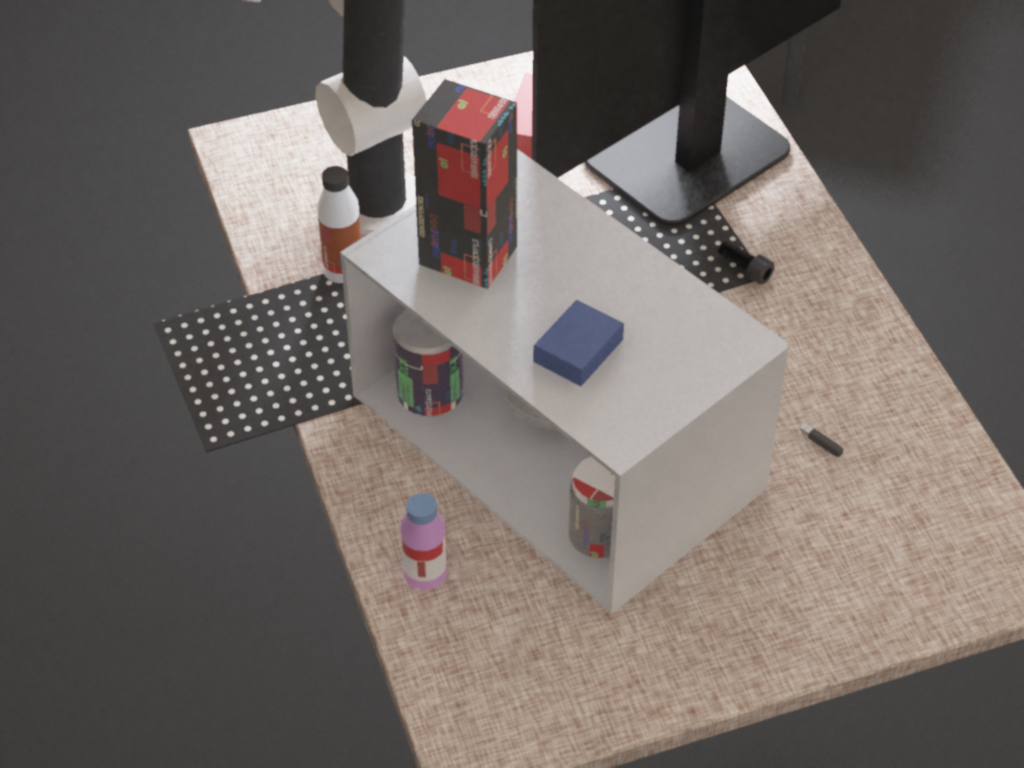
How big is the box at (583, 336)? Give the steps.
Physical span ≈ 8.0 cm
Edge pixels: (552, 371), (604, 313)
Apparent span = √((604 − 552)² + (371 − 313)²) = 78 px
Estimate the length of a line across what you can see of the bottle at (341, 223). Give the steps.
Physical span ≈ 4.5 cm
Edge pixels: (319, 225), (359, 222)
Apparent span = √((359 − 319)² + (225 − 222)²) = 40 px
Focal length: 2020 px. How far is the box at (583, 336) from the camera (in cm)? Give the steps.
Distance = focal length × physical span ÷ apparent span = 2020 × 8.0 ÷ 78 = 207.2 cm
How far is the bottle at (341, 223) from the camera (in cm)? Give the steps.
Distance = focal length × physical span ÷ apparent span = 2020 × 4.5 ÷ 40 = 227.2 cm
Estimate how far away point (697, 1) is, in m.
2.274
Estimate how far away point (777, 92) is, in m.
3.591
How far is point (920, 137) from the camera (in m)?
3.513
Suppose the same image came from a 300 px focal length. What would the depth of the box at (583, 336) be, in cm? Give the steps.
Distance = focal length × physical span ÷ apparent span = 300 × 8.0 ÷ 78 = 30.8 cm
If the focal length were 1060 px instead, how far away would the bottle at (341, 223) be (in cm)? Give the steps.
Distance = focal length × physical span ÷ apparent span = 1060 × 4.5 ÷ 40 = 119.2 cm
